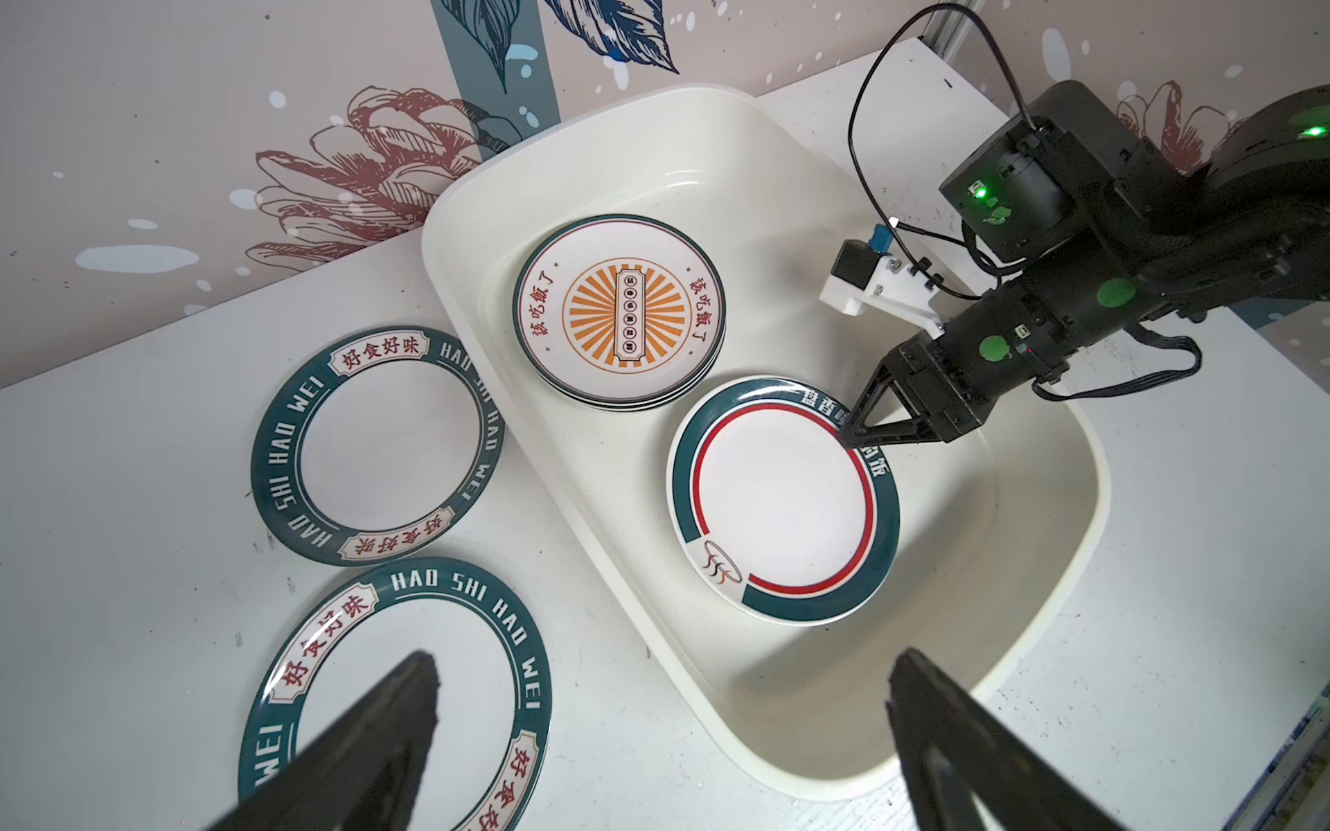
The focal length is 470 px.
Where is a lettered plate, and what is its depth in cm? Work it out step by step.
Location: (783, 503)
Edges: (696, 570), (847, 450)
Apparent size = √((847 − 696)² + (570 − 450)²) = 193 px
Physical size ≈ 15.6 cm
Distance from the camera = focal length × physical size ÷ apparent size = 470 × 15.6 ÷ 193 = 38.0 cm
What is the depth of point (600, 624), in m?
0.33
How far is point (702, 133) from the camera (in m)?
0.45
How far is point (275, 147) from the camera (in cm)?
36.5
